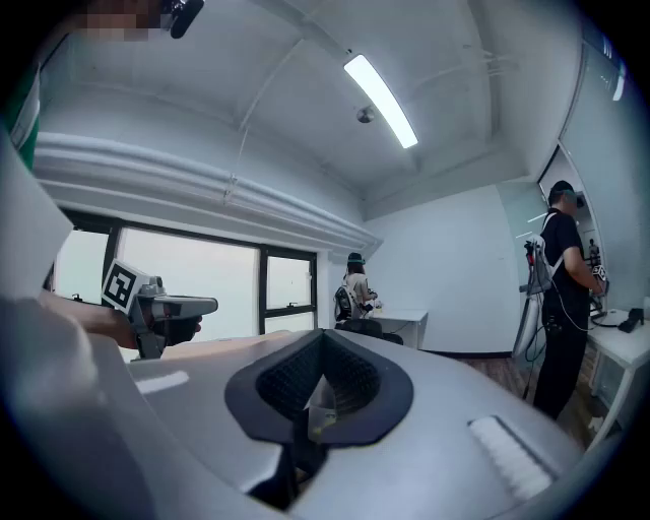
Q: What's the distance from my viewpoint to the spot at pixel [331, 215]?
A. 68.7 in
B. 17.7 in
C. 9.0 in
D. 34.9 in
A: A.
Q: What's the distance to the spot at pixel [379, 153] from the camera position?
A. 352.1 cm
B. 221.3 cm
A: B.
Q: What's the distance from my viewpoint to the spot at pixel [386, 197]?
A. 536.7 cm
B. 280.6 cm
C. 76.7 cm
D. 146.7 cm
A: B.
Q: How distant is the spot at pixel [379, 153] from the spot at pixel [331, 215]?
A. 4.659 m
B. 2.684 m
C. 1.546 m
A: C.
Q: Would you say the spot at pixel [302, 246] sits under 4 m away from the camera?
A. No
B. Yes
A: B.
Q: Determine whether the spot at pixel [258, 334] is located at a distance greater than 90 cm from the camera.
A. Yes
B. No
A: A.
